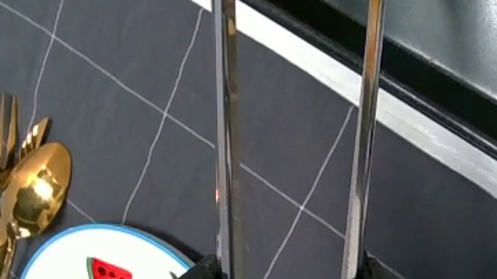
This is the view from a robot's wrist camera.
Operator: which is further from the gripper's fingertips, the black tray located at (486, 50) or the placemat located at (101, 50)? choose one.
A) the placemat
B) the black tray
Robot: A) the placemat
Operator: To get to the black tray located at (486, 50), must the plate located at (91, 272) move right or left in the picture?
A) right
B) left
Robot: A) right
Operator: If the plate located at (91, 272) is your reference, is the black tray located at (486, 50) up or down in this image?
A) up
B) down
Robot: A) up
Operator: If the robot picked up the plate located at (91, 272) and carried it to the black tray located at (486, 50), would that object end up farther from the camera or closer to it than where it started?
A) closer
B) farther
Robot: A) closer
